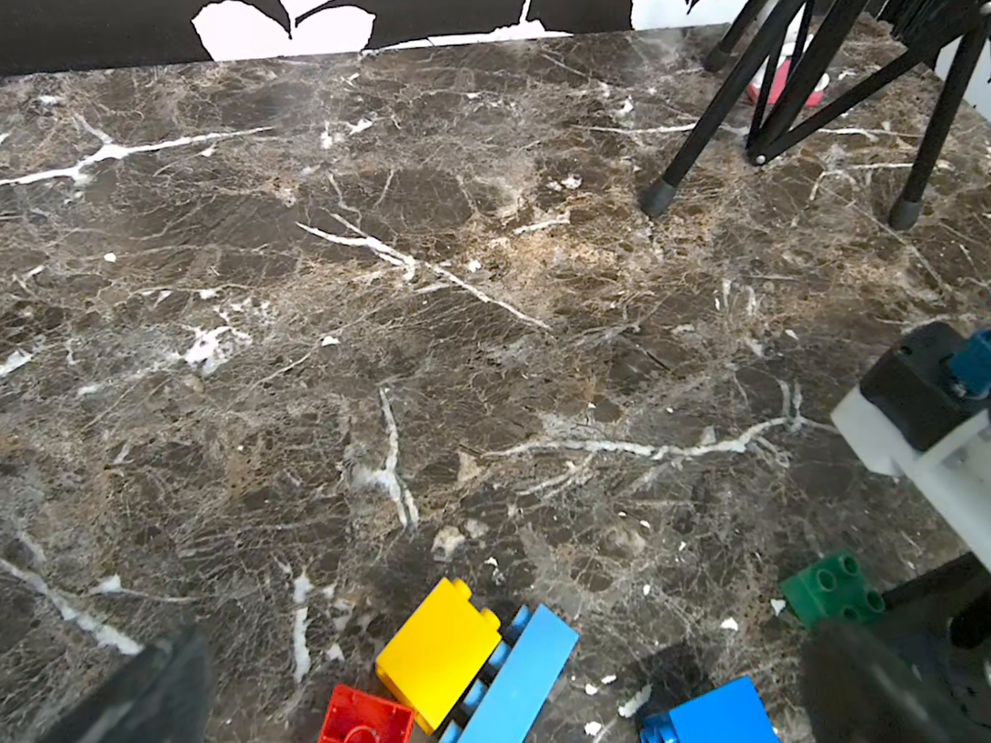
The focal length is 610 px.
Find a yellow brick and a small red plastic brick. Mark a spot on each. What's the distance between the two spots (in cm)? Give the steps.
Yellow brick: at (444, 644), depth ≈ 23.7 cm
Small red plastic brick: at (365, 735), depth ≈ 22.8 cm
Gap in the image plane ≈ 3.9 cm
Depth gap = 23.7 - 22.8 = 0.9 cm
Straight-line distance = √(gap in the image plane² + depth gap²) = √(3.9² + 0.9²) = 4.0 cm
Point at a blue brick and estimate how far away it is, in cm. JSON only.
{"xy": [710, 742], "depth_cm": 23.1}
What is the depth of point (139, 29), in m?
0.462
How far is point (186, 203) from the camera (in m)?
0.383
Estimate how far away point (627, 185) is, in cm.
45.8
